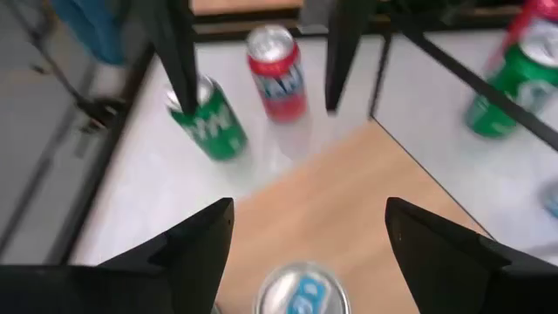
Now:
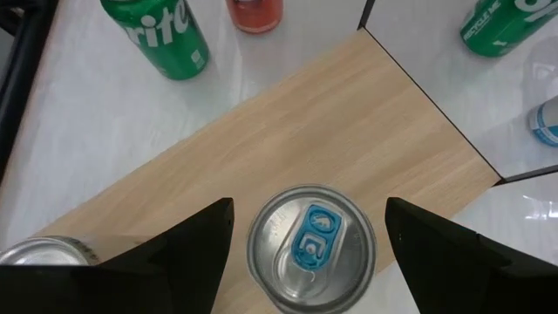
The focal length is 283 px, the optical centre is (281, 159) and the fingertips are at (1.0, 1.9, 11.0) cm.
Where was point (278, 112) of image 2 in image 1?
[300, 191]
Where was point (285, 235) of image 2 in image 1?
[283, 297]
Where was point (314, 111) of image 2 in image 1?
[330, 191]
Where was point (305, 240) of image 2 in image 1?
[297, 302]
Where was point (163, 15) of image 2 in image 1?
[211, 119]
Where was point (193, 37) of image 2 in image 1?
[234, 130]
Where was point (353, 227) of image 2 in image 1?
[334, 293]
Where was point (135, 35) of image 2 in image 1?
[191, 132]
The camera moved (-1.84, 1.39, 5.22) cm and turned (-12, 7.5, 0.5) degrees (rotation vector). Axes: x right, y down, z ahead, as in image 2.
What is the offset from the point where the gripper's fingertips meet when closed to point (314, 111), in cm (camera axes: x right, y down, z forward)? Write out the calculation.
In image 1: (330, 191)
Lens distortion: small
With the camera's turn undone = (330, 191) rotated by (12, -7.5, -0.5) degrees = (292, 131)
Parallax in x = 292 − 314 = -22 px
Pixels from centre = 292 − 281 = 11 px
Depth = (focal length × move right − pixels from centre × move ahead) / parallax = (283 × (-1.84) − 11 × 5.22) / (-22) = (-520.72 − 57.42) / (-22) = -578.14 / (-22) = 26.3 cm
Right of the camera = (x − centre x) × depth / focal length = (314 − 281) × 26.3 / 283 = 3.1 cm
Down from the camera = (y − centre y) × depth / focal length = (111 − 159) × 26.3 / 283 = -4.5 cm
From the fingertips = (right, down, depth) − fingertips = (3.1, -4.5, 26.3) − (1.0, 1.9, 11.0) = (2.1, -6.4, 15.3) cm
Between the fingers? no
